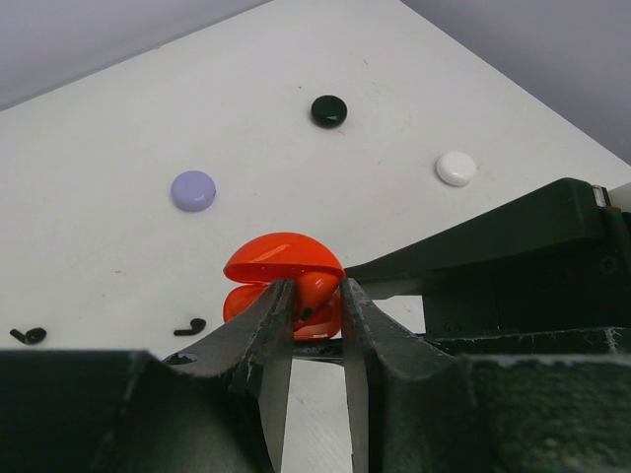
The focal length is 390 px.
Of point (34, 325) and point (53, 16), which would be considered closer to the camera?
point (34, 325)

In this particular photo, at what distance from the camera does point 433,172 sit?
0.498m

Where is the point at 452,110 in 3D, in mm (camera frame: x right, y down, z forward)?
(195, -186, 552)

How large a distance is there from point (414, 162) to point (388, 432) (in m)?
0.479

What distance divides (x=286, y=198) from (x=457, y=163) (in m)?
0.222

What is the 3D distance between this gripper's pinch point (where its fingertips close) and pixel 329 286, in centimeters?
0.6

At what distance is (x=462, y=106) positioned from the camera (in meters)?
0.557

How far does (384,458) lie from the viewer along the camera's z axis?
0.210ft

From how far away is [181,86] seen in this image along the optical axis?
0.531m

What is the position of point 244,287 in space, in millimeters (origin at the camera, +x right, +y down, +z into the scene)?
(-29, 19, 156)

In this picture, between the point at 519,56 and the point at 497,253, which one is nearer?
the point at 497,253

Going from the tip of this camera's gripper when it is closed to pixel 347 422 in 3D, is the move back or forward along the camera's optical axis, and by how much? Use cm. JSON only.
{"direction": "forward", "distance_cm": 20.5}

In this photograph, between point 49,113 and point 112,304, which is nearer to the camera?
point 112,304

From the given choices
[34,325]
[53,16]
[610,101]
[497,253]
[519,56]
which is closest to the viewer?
[497,253]

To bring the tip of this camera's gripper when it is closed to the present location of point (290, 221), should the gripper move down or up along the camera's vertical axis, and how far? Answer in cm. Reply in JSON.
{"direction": "up", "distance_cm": 4.0}

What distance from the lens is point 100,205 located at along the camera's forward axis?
1.431ft

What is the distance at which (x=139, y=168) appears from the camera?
463mm

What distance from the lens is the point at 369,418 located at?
62 millimetres

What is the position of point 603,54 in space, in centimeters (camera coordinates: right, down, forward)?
(39.2, -25.3, 52.1)

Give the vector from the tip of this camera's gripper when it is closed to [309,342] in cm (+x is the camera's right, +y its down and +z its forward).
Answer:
(-0.3, 2.4, 0.8)

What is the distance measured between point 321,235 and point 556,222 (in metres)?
0.326

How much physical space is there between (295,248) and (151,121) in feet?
1.429

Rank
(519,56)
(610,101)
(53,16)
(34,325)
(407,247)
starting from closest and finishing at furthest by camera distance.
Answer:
(407,247) < (34,325) < (53,16) < (610,101) < (519,56)

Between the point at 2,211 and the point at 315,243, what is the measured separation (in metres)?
0.443

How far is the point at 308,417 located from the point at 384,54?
1.724 ft

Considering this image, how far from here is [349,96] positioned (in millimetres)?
549

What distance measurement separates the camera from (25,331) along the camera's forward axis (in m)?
0.368
